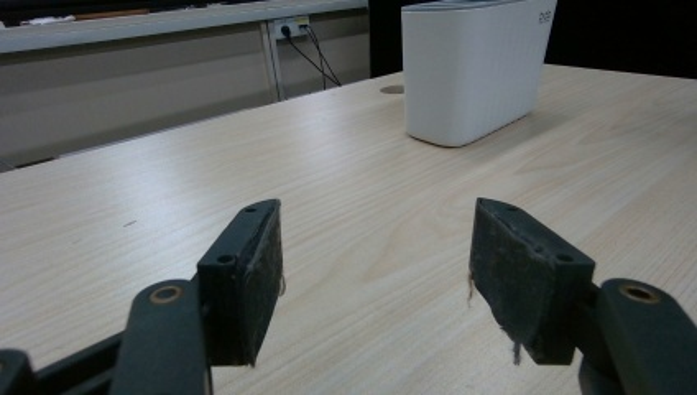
pixel x=127, y=112 or pixel x=618, y=244 nearer to camera
A) pixel x=618, y=244
B) pixel x=127, y=112
Answer: A) pixel x=618, y=244
pixel x=308, y=66 or pixel x=155, y=38 nearer to camera
A) pixel x=308, y=66
B) pixel x=155, y=38
Answer: B) pixel x=155, y=38
Pixel x=180, y=119 from pixel x=618, y=244, distance?
A) 3.27 meters
B) 6.78 meters
C) 0.76 meters
D) 1.57 meters
Answer: D) 1.57 meters
Work out how far pixel x=308, y=66 is from pixel x=127, y=112.
A) 1.24 meters
B) 1.94 meters
C) 0.79 meters
Answer: C) 0.79 meters
